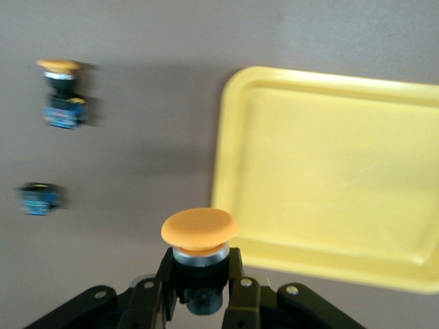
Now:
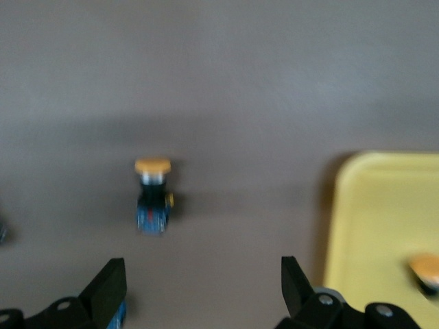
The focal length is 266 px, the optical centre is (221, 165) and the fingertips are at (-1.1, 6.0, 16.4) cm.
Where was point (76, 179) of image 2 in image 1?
out of view
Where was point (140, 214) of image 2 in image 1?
[48, 109]
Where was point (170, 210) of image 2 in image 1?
[82, 111]
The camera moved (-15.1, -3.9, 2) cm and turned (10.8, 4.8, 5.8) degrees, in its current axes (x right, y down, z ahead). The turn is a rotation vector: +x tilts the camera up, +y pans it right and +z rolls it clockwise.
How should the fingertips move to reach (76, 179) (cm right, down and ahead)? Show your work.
Match in image 1: out of view, so can't triangulate
Estimated depth ≈ 31.2 cm
Right of the camera = (x - centre x) × depth / focal length = (76 - 221) × 31.2 / 266 = -17.0 cm
Down from the camera = (y - centre y) × depth / focal length = (179 - 165) × 31.2 / 266 = 1.6 cm
Offset = (right, down, depth) - fingertips = (-17.0, 1.6, 31.2) - (-1.1, 6.0, 16.4) = (-15.9, -4.4, 14.8) cm
Between the fingers? no
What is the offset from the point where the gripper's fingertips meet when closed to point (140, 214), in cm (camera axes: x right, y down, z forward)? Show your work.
Match in image 1: (48, 109)
Lens distortion: small
With the camera's turn undone = (48, 109) rotated by (-10.8, -4.8, -5.8) degrees = (15, 178)
Parallax in x = 15 - 140 = -125 px
Pixels from centre = 15 - 221 = -206 px
Depth = (focal length × move right - pixels from centre × move ahead) / parallax = (266 × (-15.1) - (-206) × 2) / (-125) = (-4016.6 - (-412)) / (-125) = -3604.6 / (-125) = 28.8 cm
Right of the camera = (x - centre x) × depth / focal length = (140 - 221) × 28.8 / 266 = -8.8 cm
Down from the camera = (y - centre y) × depth / focal length = (214 - 165) × 28.8 / 266 = 5.3 cm
Offset = (right, down, depth) - fingertips = (-8.8, 5.3, 28.8) - (-1.1, 6.0, 16.4) = (-7.7, -0.7, 12.4) cm
Between the fingers? no
